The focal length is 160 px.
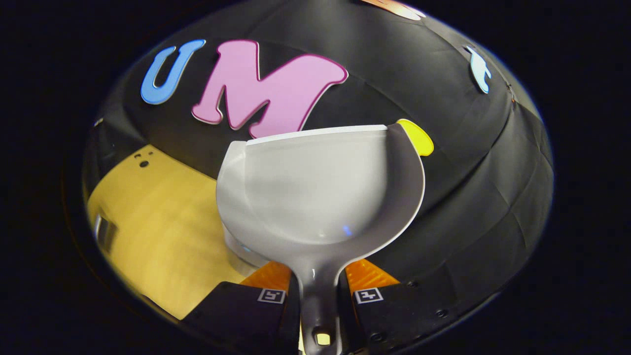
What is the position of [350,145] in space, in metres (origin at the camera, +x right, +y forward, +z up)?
(0.038, 0.172, 0.046)

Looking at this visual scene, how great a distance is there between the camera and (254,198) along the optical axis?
17.0 centimetres

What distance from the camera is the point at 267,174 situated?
17.7cm

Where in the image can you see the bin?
(239, 249)

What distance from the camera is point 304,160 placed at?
175mm

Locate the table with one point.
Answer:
(162,222)

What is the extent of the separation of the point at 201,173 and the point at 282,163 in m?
0.672

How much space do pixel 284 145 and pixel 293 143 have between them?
11mm

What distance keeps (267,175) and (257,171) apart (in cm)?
1.6

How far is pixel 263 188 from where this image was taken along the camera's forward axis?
0.174 metres

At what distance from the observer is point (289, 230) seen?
0.155m

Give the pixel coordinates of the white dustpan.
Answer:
(320, 192)

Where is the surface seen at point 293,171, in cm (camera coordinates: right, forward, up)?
(-2.6, 17.5, 1.2)

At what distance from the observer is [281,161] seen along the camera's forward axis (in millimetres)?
178

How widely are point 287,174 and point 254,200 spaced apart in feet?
0.165

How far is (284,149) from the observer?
18.0 centimetres

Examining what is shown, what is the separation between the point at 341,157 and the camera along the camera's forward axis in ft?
0.562
